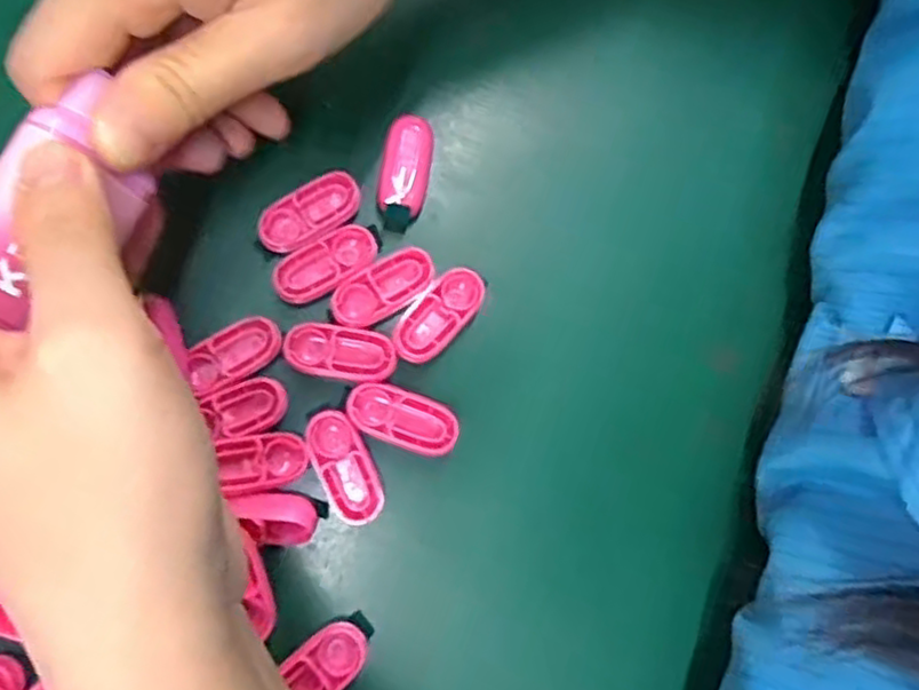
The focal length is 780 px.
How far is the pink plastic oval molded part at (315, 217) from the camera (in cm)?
24.3
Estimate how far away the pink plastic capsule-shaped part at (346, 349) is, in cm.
23.8
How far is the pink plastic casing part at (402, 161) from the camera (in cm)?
24.7
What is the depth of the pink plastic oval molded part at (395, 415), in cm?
23.2
